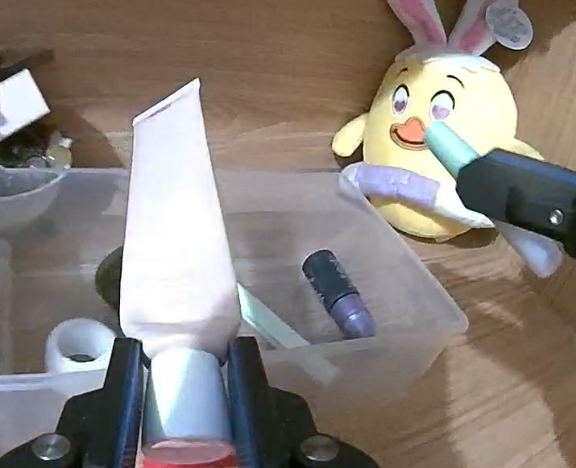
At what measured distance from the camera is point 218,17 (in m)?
0.389

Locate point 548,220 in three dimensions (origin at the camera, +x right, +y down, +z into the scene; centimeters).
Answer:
(8.6, -0.4, 14.6)

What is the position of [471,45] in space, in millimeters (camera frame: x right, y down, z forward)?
(184, -177, 432)

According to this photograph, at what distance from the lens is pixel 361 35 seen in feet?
1.535

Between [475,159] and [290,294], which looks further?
[290,294]

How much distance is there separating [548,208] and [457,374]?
0.227 metres

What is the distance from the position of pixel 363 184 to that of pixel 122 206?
22.0cm

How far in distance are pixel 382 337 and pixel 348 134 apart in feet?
1.021

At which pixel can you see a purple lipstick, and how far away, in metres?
(333,293), 0.342 metres

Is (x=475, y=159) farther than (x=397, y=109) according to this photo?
No

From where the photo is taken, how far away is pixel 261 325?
30.3cm

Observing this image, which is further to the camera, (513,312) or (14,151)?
(513,312)

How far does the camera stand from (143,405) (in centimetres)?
10.4

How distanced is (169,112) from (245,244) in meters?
0.200

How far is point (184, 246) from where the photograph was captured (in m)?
0.139

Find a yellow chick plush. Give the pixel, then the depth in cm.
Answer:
(482, 107), 40.4 cm

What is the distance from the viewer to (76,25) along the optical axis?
1.099ft

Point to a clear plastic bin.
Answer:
[398,265]

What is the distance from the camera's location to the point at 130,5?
1.139 feet

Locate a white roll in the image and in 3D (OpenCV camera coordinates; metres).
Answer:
(77, 345), at (-0.110, 0.061, 0.241)

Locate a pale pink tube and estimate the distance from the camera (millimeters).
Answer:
[176,233], 142 millimeters

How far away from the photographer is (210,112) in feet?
1.446
